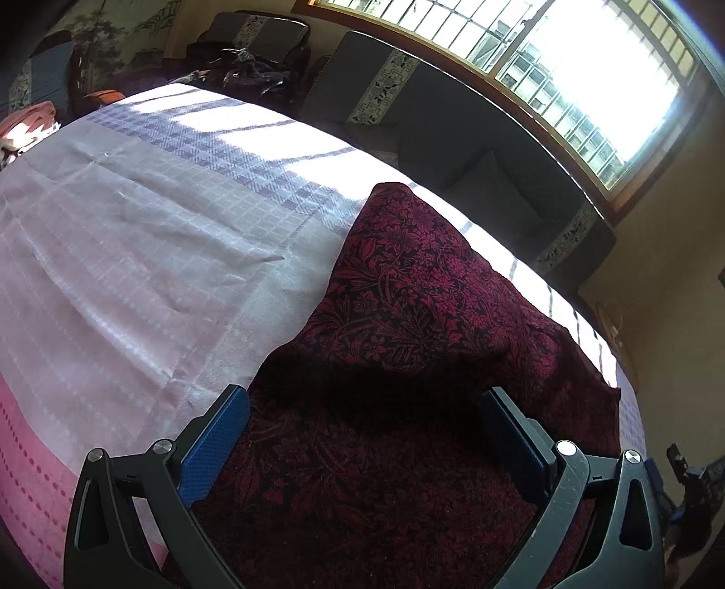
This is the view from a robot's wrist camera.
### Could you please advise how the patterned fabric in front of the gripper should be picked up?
Pinch a raised fold or an edge gently and lift slowly so the fabric doesn't snag.

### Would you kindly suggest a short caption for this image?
Gripper above floral cloth on bed

### If I drew a straight line from the checked pink-and-lilac bedspread at (135, 253) to point (168, 217), how long would it be? Say it as you would aloud.
Four centimetres.

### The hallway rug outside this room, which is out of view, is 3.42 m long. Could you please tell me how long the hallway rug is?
The hallway rug is 3.42 m long.

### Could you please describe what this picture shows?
A two-jawed gripper is held over a dark red floral cloth spread on a bed with a pale pink and lilac cover, with a sunlit window behind.

